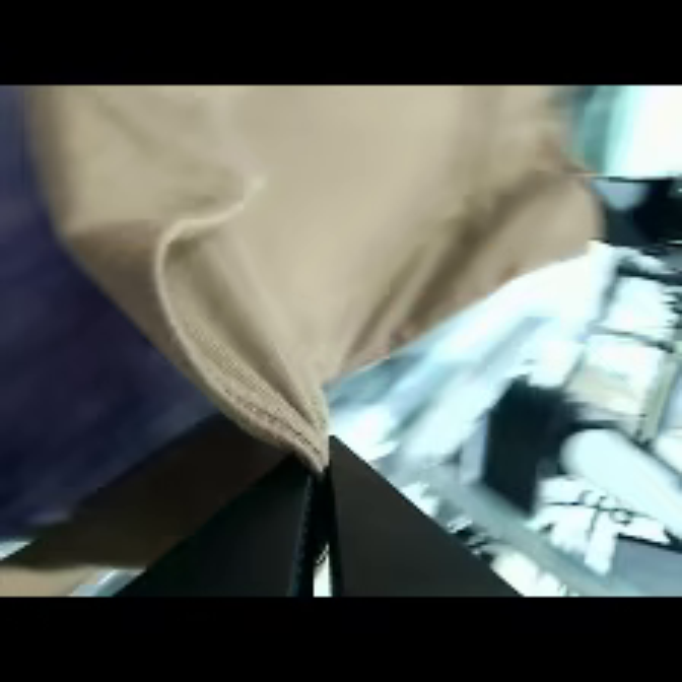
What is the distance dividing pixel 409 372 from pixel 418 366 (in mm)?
16

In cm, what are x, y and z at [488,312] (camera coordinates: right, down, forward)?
(16.4, -3.9, 70.1)

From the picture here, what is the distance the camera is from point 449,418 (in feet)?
2.25

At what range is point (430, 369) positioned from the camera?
618mm

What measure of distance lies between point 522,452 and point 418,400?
0.19m

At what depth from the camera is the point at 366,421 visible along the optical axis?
21.25 inches

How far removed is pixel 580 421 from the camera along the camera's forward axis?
72.9 cm

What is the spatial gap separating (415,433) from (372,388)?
0.11 m

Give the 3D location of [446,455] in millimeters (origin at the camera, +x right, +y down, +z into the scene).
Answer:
(123, 99, 702)

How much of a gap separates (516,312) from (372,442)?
299mm

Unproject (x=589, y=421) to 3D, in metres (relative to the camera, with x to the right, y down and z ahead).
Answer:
(0.270, 0.069, 0.727)

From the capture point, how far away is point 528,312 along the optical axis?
81.6cm

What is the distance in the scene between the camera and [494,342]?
74.5cm

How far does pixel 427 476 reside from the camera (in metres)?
0.67

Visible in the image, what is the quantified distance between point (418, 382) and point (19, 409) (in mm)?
381

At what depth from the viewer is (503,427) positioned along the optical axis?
75.4 centimetres

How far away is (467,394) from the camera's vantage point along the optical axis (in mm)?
714
